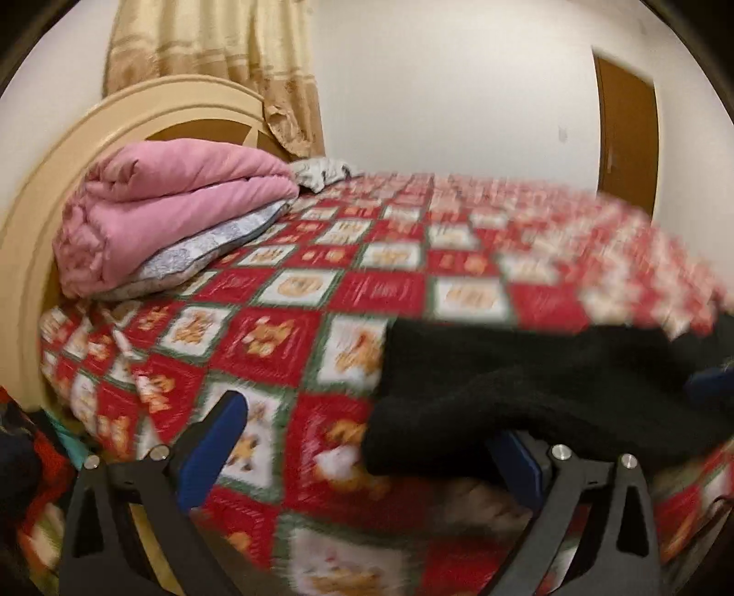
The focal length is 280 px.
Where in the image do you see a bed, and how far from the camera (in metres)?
[376,289], 0.302 metres

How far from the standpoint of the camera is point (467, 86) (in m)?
1.532

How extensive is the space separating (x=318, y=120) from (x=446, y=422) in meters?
1.953

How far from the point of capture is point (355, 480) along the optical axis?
14.7cm

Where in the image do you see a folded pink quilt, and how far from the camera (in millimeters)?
(169,206), 324 millimeters

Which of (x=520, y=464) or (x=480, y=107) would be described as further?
(x=480, y=107)

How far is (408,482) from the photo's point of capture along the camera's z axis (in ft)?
0.467

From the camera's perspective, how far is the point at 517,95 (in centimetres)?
146.9

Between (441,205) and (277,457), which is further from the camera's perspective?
(441,205)

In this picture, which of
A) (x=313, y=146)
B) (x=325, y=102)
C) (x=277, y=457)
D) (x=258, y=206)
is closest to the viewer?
(x=277, y=457)

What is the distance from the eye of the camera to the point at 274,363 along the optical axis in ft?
0.732

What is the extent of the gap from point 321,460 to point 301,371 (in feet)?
0.254

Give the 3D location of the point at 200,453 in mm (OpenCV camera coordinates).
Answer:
(-48, 42, 67)

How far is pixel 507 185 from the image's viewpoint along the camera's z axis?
1031 millimetres

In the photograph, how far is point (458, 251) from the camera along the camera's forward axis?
38.3 centimetres

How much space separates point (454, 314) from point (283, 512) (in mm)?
215

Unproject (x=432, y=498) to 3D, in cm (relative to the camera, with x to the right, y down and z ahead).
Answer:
(4.3, 10.7, 13.3)

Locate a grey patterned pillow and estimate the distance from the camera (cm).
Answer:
(201, 250), 36.5 cm

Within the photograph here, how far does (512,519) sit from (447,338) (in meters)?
0.130

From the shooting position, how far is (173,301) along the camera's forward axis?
1.051ft

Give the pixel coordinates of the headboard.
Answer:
[55,183]
